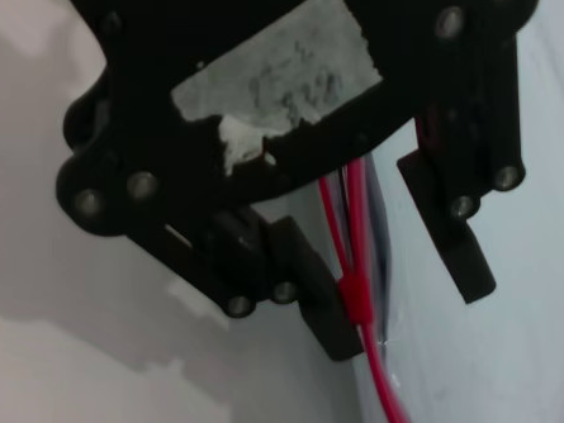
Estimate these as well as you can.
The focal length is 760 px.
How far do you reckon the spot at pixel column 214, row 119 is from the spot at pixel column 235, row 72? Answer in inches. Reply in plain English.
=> The distance separating the spot at pixel column 214, row 119 and the spot at pixel column 235, row 72 is roughly 0.4 inches.
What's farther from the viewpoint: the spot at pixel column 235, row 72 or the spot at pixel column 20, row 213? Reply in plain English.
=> In terms of distance to the camera, between the spot at pixel column 235, row 72 and the spot at pixel column 20, row 213 the larger belongs to the spot at pixel column 20, row 213.
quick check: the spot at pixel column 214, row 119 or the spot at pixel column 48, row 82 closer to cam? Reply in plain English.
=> From the camera's viewpoint, the closer of the spot at pixel column 214, row 119 and the spot at pixel column 48, row 82 is the spot at pixel column 214, row 119.
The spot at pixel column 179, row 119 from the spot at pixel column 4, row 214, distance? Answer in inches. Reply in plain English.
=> The Euclidean distance from the spot at pixel column 179, row 119 to the spot at pixel column 4, row 214 measures 3.9 inches.
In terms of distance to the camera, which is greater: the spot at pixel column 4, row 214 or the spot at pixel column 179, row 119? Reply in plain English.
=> Between the spot at pixel column 4, row 214 and the spot at pixel column 179, row 119, the more distant from the lens is the spot at pixel column 4, row 214.
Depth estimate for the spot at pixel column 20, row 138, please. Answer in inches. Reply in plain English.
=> From the viewpoint of this photo, the spot at pixel column 20, row 138 is 8.3 inches away.
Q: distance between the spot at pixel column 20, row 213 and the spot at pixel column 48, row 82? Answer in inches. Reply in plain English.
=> A string stretched from the spot at pixel column 20, row 213 to the spot at pixel column 48, row 82 would measure 1.6 inches.
